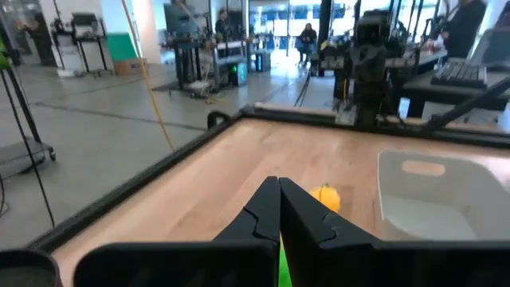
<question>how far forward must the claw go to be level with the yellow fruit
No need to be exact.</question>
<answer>22 cm.</answer>
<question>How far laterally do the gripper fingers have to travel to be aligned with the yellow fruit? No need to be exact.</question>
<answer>Right 8 cm.</answer>
